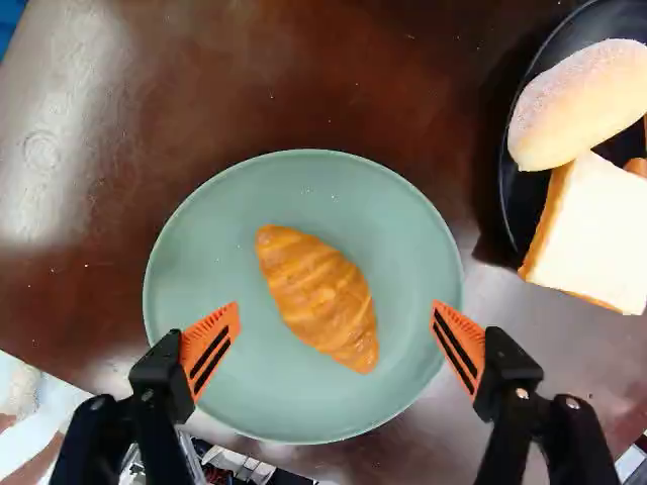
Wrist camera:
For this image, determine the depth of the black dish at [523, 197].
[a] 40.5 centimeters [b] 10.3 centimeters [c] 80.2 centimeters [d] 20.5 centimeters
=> [d]
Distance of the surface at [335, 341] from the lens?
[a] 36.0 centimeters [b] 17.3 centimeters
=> [b]
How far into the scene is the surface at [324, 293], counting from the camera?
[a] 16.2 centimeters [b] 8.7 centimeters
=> [a]
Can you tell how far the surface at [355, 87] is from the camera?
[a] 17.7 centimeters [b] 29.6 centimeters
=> [a]
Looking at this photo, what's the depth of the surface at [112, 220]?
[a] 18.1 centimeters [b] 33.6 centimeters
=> [a]
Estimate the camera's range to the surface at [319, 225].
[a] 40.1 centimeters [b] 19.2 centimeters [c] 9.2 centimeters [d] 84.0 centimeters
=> [b]
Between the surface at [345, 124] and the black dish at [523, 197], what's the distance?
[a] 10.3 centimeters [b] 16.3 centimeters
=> [b]
